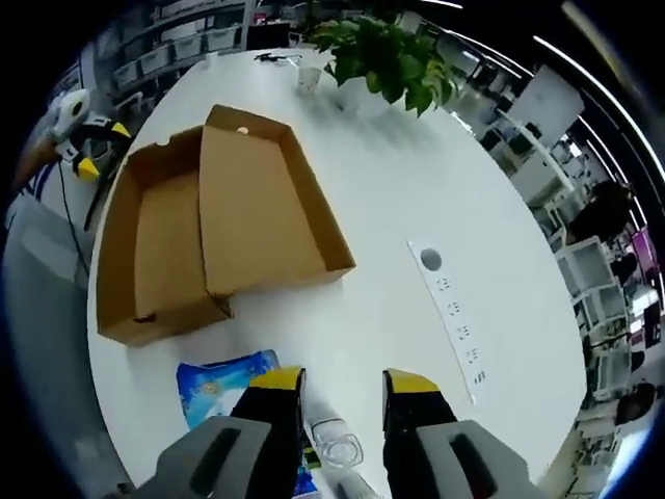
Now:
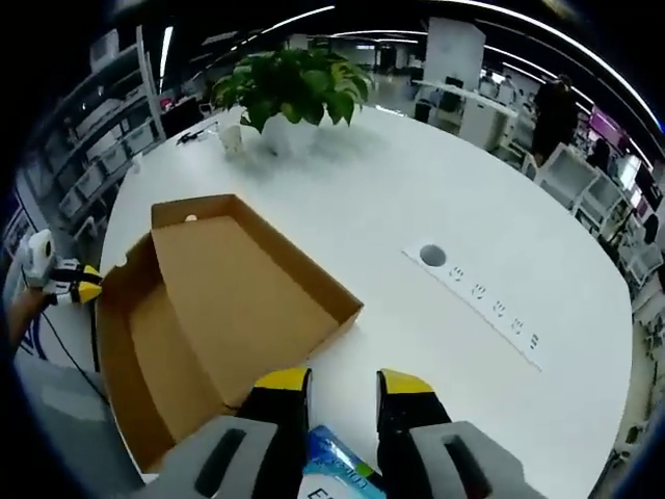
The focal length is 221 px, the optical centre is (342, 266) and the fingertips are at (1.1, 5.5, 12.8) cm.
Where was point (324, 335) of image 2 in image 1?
[311, 273]
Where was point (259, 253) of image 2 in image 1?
[289, 186]
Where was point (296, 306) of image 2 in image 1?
[300, 241]
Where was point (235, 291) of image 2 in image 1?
[256, 206]
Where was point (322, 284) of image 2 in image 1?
[329, 234]
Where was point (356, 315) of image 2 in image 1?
[344, 271]
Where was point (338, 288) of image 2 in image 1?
[341, 244]
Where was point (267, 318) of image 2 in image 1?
[273, 239]
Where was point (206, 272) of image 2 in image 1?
[239, 180]
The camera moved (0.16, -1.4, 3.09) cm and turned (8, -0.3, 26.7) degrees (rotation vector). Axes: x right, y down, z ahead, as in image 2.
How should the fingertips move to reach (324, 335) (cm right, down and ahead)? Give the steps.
In image 1: (311, 273)
Lens distortion: too large to triangulate
Depth by eye ≈ 22.1 cm
Right of the camera ≈ -1.9 cm
Down from the camera ≈ 7.2 cm
Offset = (right, down, depth) - fingertips = (-1.9, 7.2, 22.1) - (1.1, 5.5, 12.8) = (-3.0, 1.7, 9.3) cm
Would closing now pinch that exact spot? no
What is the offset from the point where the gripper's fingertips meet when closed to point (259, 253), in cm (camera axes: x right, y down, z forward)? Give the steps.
In image 1: (289, 186)
Lens distortion: too large to triangulate
Depth by eye ≈ 29.5 cm
Right of the camera ≈ -11.8 cm
Down from the camera ≈ -1.9 cm
Offset = (right, down, depth) - fingertips = (-11.8, -1.9, 29.5) - (1.1, 5.5, 12.8) = (-12.9, -7.4, 16.7) cm
Would closing now pinch that exact spot? no
